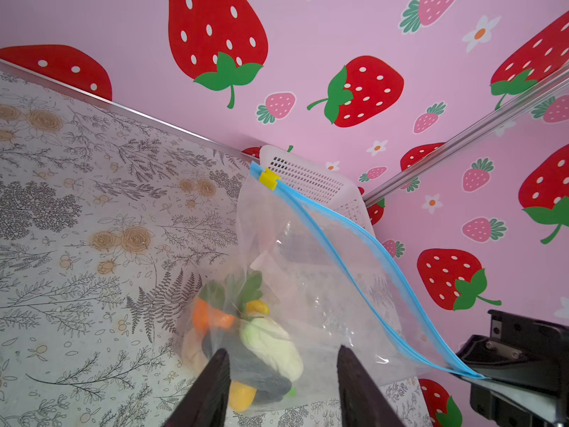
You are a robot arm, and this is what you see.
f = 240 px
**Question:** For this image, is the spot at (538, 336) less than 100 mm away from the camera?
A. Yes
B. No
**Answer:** B

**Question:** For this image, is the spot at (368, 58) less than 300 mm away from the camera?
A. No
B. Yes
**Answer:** A

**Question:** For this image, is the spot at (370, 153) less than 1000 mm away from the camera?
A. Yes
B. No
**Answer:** A

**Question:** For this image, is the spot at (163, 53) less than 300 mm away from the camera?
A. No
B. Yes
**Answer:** A

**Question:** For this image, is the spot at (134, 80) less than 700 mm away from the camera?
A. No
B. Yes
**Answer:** B

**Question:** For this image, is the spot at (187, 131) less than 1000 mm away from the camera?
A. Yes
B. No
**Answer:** A

